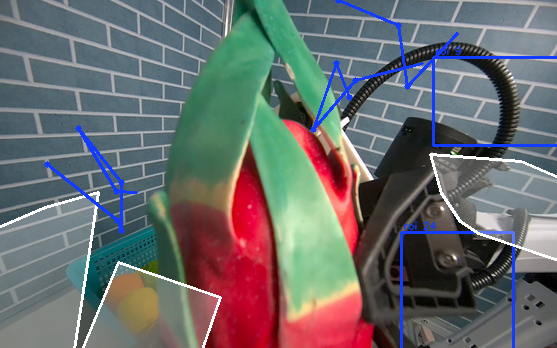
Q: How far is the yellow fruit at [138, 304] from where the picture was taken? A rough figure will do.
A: Depth: 40 centimeters.
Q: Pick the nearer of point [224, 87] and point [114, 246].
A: Point [224, 87] is the nearer one.
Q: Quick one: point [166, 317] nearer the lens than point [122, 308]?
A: yes
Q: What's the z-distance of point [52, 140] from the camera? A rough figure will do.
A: It's 38 centimeters away.
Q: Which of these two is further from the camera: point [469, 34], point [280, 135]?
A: Point [469, 34] sits farther back.
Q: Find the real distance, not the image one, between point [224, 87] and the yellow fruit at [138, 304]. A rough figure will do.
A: About 49 centimeters.
